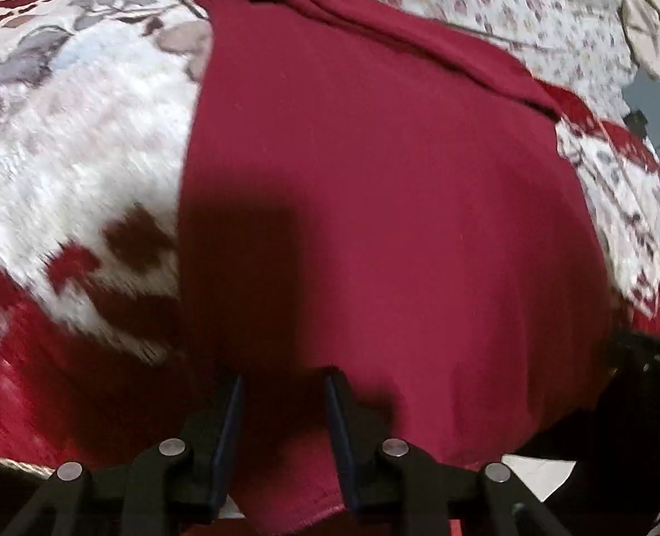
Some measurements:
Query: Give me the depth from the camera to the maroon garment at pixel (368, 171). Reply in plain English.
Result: About 160 mm from the camera.
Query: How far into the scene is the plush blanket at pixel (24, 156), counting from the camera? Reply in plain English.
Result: Estimated at 99 mm.
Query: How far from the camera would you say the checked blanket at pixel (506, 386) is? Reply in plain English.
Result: I don't see any checked blanket in this image.
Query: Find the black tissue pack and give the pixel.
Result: No black tissue pack in view, so I can't say.
